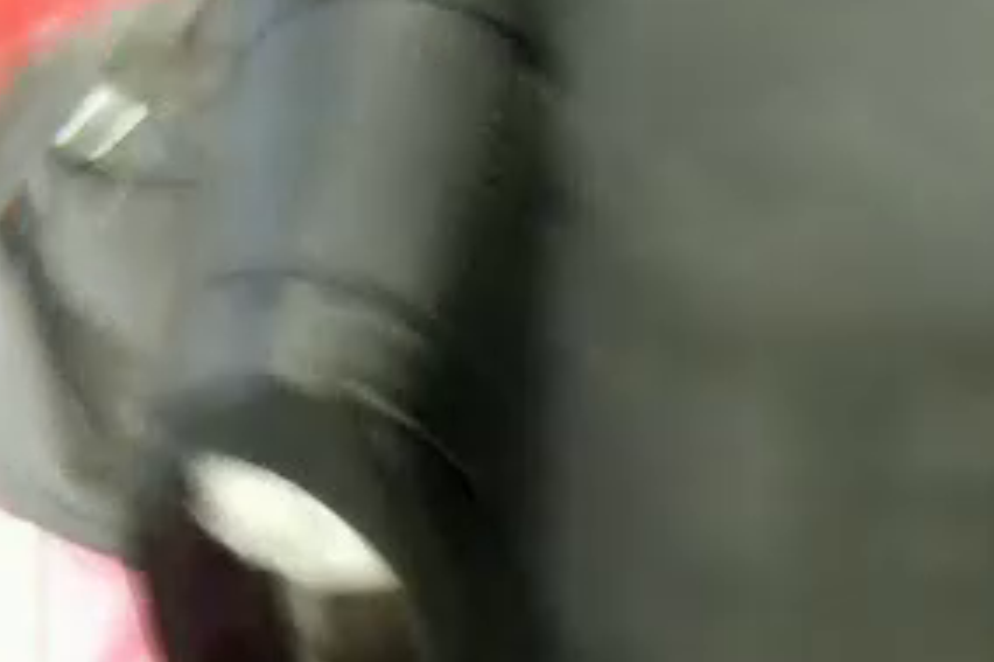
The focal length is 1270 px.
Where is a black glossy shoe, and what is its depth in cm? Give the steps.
Location: (295, 292)
Endpoints: (177, 327), (491, 343)
Apparent size = sqrt((491 - 177)**2 + (343 - 327)**2) = 314 px
Physical size ~ 6.2 cm
Distance = focal length * physical size / apparent size = 1270 * 6.2 / 314 = 25.1 cm
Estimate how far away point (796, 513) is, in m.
0.299
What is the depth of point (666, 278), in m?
0.296
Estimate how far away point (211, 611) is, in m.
0.261
